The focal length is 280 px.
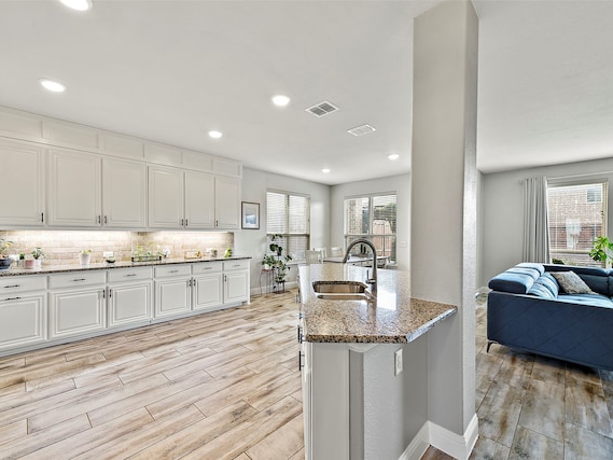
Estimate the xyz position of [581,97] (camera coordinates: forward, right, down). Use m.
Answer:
(2.91, 2.69, -1.30)

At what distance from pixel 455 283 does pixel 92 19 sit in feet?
9.22

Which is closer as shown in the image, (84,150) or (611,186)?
(84,150)

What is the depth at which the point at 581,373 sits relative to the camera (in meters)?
2.85

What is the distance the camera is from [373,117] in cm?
338

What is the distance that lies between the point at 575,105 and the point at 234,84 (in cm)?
351

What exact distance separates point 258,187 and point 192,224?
1.88 meters

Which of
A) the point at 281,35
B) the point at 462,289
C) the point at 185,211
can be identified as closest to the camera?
the point at 462,289

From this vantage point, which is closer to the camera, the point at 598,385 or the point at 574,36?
the point at 574,36

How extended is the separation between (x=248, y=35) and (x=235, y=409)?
2.72m

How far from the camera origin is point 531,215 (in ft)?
19.2

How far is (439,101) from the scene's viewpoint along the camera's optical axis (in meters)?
1.72

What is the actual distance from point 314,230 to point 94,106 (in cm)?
537

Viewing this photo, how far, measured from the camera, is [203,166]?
15.6 feet

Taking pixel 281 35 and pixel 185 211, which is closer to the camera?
pixel 281 35

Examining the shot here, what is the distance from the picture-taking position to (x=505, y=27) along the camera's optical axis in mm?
1929

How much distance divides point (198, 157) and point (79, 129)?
1.62 metres

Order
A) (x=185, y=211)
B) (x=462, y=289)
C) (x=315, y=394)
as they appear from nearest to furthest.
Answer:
(x=315, y=394) → (x=462, y=289) → (x=185, y=211)

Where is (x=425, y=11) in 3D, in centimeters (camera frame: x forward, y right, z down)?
(178, 72, -134)

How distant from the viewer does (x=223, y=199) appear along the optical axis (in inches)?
199

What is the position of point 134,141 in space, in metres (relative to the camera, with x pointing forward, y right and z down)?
(3.96, -2.47, -1.26)

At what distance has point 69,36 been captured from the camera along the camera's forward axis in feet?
6.35

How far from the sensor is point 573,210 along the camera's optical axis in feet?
18.4
